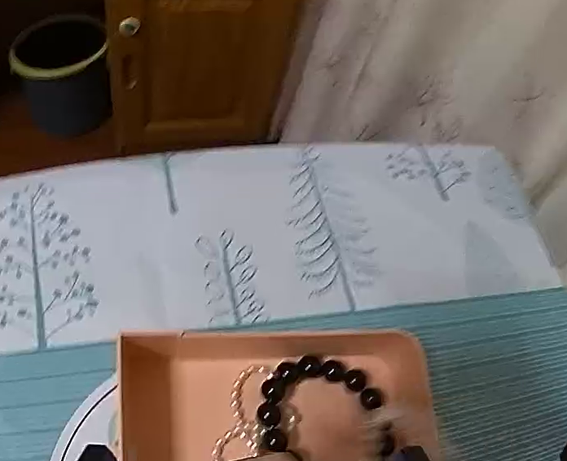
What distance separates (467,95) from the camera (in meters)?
0.565

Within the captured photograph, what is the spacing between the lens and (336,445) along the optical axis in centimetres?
28.8

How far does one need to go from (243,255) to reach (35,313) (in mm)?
146

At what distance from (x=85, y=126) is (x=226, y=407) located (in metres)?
1.054

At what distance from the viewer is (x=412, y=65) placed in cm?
60.8

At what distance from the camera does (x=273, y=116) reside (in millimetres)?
1124

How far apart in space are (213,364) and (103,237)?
0.119 meters

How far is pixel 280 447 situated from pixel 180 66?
0.832 m

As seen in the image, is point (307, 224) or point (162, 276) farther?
point (307, 224)

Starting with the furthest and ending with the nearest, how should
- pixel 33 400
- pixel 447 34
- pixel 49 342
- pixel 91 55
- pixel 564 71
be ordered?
pixel 91 55
pixel 447 34
pixel 564 71
pixel 49 342
pixel 33 400

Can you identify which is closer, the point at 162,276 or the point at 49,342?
the point at 49,342

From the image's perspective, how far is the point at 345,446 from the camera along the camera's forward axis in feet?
0.946

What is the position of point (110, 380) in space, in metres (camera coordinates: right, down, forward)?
(-0.106, 0.089, 0.282)

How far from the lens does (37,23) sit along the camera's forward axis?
109.0 centimetres

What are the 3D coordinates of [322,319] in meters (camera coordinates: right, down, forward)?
(0.026, 0.059, 0.333)

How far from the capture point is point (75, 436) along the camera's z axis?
0.260 metres

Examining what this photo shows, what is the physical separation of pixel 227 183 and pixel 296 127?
2.153 feet

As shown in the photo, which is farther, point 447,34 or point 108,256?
point 447,34

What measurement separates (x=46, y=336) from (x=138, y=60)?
2.415ft

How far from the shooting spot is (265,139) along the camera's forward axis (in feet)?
3.906

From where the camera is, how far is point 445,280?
37.2 cm

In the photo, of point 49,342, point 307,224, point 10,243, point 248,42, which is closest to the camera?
point 49,342

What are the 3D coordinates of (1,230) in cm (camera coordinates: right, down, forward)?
(-20.0, -0.7, 31.9)
